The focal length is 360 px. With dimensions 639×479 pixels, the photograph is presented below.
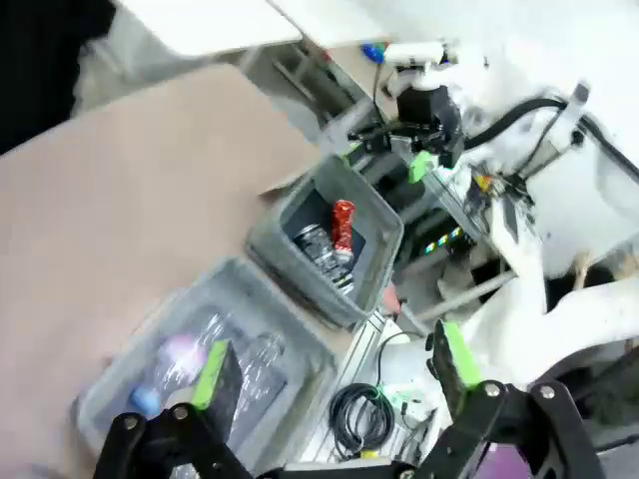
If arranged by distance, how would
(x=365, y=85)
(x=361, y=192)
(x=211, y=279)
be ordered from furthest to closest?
(x=365, y=85) > (x=361, y=192) > (x=211, y=279)

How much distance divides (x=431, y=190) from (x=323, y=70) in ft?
6.38

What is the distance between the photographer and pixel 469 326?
0.69 metres

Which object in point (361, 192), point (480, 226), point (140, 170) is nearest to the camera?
point (140, 170)

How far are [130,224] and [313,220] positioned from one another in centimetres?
34.6

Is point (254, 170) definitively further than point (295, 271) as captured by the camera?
Yes

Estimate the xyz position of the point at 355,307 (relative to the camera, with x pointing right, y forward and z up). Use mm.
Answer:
(55, 547, -96)

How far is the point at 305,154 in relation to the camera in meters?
0.79

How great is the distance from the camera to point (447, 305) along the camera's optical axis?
80.83 inches

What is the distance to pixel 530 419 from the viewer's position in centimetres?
8.5

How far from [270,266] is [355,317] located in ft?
0.51

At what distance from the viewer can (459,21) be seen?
2.67 meters

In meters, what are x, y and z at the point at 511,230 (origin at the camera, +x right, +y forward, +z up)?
(1.122, 1.923, 0.089)

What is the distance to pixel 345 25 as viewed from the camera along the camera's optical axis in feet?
6.04

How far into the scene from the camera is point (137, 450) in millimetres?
82

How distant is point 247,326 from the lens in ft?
1.60

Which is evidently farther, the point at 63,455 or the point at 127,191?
the point at 127,191

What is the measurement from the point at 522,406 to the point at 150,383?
1.341 feet

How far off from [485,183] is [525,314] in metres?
1.62

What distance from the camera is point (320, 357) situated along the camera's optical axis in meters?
0.50

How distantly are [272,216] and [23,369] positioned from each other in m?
0.41

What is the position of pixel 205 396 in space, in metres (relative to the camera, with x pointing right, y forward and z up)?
(-0.038, 0.108, -0.050)

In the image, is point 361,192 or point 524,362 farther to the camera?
point 361,192
